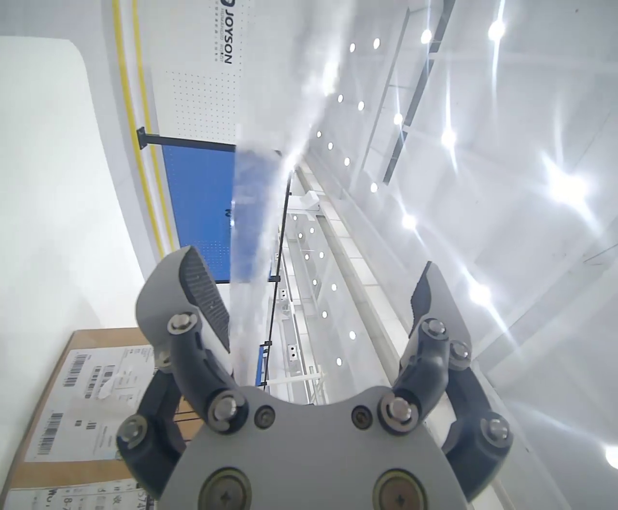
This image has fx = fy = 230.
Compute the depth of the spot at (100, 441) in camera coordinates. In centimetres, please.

16.8 cm.

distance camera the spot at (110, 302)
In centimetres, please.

29.8 cm.

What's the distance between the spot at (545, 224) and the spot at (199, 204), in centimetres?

463.5 cm.

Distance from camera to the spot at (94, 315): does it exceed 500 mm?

No.

